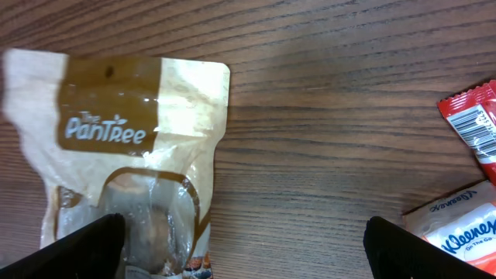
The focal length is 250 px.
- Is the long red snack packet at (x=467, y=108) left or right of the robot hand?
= right
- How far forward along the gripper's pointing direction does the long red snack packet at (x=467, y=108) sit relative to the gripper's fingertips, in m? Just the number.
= 0.062
